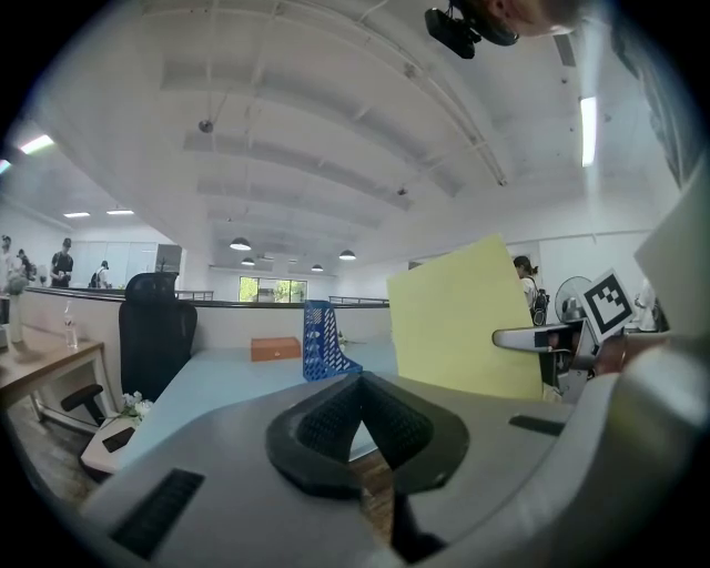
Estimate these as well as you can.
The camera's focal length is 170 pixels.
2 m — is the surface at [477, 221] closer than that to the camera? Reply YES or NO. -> NO
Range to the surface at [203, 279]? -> It's 4.66 m away.
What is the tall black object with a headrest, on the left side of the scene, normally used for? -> Sitting on
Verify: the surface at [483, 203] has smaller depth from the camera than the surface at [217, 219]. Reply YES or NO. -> YES
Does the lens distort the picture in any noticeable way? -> Yes, it is a fisheye view with curved lines and dark corners.
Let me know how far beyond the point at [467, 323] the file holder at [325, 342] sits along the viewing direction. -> Roughly 0.41 m.
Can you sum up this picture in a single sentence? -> A wide fisheye view of a bright open office shows a gripper over a light blue table with a blue perforated holder, an orange-brown box and a yellow sheet, with people in the background.
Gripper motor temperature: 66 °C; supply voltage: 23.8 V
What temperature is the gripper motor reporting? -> The gripper motor is reporting 66 °C.
